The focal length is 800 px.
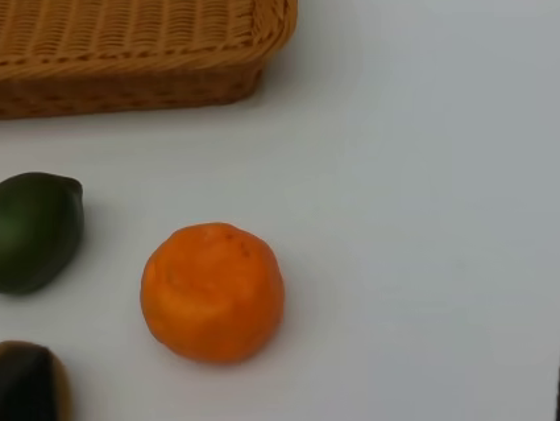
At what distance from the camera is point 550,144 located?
1.692ft

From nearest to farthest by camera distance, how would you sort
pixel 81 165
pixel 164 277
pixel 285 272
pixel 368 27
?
pixel 164 277
pixel 285 272
pixel 81 165
pixel 368 27

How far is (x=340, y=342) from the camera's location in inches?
16.95

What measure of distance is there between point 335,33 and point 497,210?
0.669ft

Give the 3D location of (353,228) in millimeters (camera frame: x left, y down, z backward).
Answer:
(-44, 11, -480)

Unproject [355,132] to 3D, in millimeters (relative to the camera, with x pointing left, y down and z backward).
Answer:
(-50, -52, -534)

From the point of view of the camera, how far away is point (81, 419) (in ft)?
1.353

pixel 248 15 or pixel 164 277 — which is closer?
pixel 164 277

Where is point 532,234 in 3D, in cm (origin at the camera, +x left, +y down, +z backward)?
(-14.7, 1.4, -46.9)

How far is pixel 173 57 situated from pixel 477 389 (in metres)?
0.262

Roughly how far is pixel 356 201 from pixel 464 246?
0.071 metres

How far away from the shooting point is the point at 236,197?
504 millimetres

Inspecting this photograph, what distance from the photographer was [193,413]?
410mm

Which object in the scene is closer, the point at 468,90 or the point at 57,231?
the point at 57,231

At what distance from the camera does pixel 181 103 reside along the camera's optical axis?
554 millimetres

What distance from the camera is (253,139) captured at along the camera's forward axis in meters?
0.537

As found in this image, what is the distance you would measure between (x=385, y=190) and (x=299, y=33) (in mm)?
173

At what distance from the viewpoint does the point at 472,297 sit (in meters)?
0.443

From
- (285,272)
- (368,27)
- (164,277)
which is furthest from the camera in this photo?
(368,27)

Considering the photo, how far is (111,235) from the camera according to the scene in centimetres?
48.9

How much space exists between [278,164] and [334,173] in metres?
0.037

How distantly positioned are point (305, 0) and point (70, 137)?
8.69 inches
